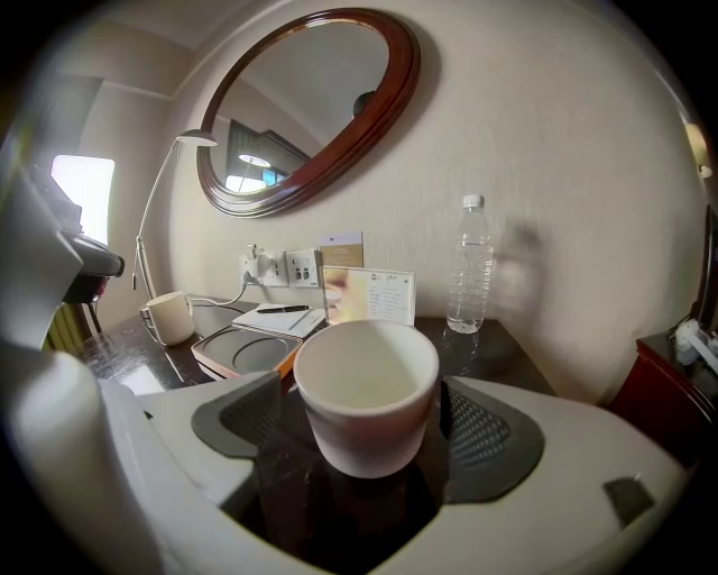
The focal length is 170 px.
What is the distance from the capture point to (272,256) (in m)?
0.401

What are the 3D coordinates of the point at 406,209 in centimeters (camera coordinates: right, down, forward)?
(8.4, -15.1, 29.3)

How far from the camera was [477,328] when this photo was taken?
0.809 ft

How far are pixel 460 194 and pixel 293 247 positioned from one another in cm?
37.2

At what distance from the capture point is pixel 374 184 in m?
0.297

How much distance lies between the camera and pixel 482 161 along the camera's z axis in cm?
22.6

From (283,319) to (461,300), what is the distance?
33.9 cm

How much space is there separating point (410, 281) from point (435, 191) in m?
0.195

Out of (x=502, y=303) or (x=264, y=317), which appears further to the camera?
(x=264, y=317)

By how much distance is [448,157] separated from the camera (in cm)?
24.4

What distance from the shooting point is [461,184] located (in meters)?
0.252

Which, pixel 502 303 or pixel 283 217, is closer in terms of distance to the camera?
pixel 502 303

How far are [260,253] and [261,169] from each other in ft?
0.725

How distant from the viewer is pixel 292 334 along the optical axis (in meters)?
0.284

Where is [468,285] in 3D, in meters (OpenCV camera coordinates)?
(0.167, -0.007, 0.239)

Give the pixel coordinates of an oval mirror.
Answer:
[303,101]

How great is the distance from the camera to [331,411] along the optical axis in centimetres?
5.8

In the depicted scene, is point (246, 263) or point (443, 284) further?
point (246, 263)

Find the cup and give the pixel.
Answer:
(365, 393)
